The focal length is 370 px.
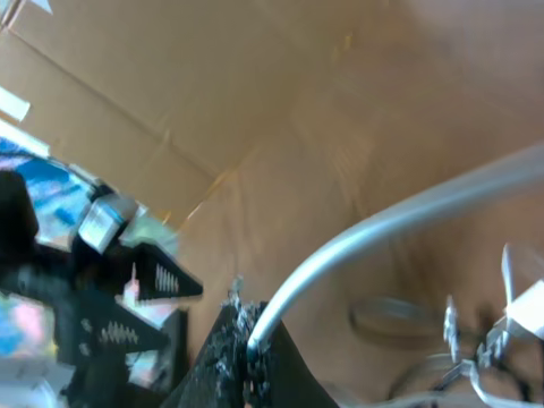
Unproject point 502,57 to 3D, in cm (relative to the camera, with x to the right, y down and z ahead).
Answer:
(27.8, -17.8, 46.7)

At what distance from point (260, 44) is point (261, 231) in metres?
0.44

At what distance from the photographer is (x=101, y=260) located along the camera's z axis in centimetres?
32.8

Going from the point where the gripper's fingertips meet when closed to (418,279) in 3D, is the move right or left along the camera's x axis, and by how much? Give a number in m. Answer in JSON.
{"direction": "right", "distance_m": 0.154}

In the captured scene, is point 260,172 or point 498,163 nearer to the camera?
point 498,163

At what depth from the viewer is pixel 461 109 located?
0.47 metres

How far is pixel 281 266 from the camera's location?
566 millimetres

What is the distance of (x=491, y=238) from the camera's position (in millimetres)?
351

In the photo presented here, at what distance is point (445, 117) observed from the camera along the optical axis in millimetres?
481

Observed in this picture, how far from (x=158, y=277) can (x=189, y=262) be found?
0.48 metres

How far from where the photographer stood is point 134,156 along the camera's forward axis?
3.026 feet

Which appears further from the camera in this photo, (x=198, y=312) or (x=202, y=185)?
(x=202, y=185)

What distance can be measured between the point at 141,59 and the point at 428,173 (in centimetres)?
66.8

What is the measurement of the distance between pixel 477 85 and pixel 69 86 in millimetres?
808

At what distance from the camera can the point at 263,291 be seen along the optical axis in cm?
56.5

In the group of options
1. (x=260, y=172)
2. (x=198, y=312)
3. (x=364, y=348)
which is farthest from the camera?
(x=260, y=172)

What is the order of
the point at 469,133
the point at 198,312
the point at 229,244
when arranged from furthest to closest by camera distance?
1. the point at 229,244
2. the point at 198,312
3. the point at 469,133

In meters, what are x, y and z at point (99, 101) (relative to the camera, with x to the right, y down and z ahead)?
(-0.412, -0.245, 0.840)

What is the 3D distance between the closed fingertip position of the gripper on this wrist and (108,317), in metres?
0.22

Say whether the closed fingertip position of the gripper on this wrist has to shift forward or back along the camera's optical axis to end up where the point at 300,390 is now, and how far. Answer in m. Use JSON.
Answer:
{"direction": "back", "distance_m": 0.035}

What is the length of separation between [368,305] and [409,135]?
243 millimetres

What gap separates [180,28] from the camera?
790 millimetres

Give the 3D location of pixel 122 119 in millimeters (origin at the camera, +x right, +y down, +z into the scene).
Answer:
(-366, -207, 871)

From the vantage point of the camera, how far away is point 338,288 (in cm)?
45.5

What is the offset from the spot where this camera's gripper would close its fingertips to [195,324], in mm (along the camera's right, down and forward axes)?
(-132, 186, 569)

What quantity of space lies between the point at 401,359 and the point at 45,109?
89.5 centimetres

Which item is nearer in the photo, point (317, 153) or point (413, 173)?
point (413, 173)
